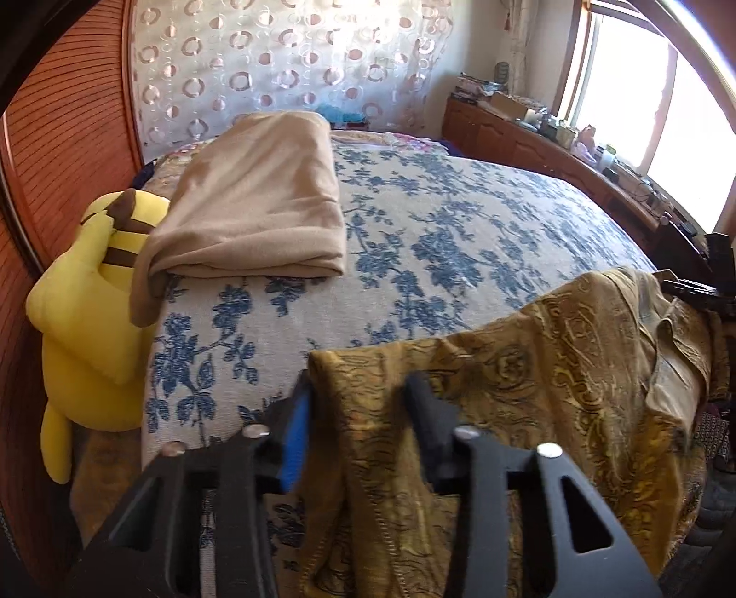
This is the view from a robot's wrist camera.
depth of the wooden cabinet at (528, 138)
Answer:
1193 millimeters
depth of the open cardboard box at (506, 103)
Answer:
1272 millimeters
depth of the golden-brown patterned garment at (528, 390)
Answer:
114 millimeters
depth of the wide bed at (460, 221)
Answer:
215 millimeters
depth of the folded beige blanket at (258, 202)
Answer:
171 millimeters
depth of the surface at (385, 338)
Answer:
137 millimeters
